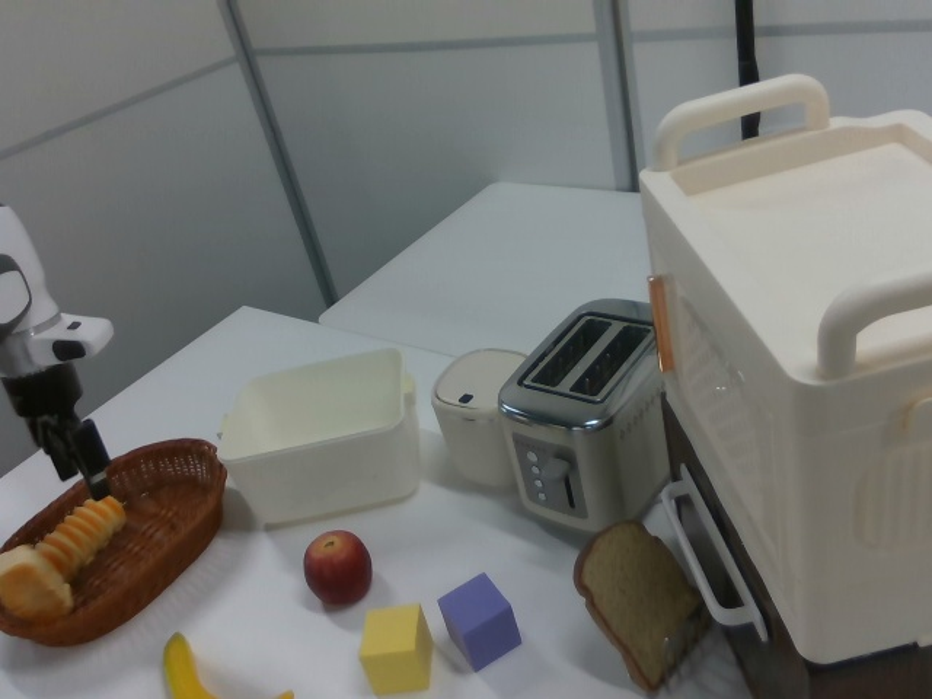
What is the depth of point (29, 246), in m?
0.942
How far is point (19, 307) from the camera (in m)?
0.888
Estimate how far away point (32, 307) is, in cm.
94.0
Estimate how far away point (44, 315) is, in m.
0.953
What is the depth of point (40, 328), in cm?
94.7
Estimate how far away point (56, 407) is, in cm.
98.1
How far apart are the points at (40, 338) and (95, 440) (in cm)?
12.8
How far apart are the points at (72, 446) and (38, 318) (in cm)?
15.9
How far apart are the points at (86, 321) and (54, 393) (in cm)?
8.7
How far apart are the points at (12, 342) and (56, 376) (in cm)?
6.1
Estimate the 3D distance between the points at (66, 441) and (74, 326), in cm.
13.5
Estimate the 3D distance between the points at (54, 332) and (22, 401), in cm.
8.8
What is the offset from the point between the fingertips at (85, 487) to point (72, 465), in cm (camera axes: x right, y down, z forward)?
-2.8, -2.3, 2.7
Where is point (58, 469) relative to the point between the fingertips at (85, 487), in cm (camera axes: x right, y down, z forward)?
-3.9, -1.9, 1.5
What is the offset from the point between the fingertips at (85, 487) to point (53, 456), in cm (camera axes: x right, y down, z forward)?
-4.3, -3.6, 0.9
